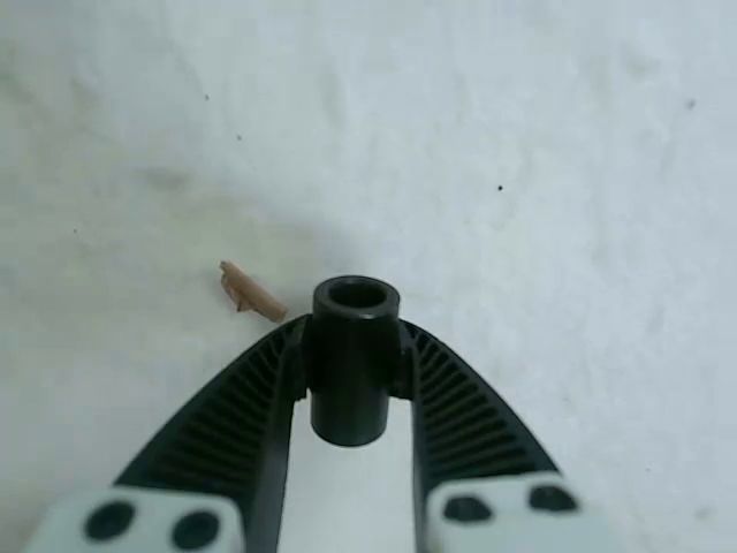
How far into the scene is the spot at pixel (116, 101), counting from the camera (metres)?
approx. 0.131 metres
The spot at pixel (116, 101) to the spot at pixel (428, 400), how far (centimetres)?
approx. 10.6 centimetres
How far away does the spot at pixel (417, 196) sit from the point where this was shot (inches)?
approx. 5.4 inches
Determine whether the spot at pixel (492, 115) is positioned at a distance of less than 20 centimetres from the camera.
yes
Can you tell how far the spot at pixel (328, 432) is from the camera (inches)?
approx. 5.0 inches
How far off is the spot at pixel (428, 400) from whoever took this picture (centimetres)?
approx. 10.2 centimetres
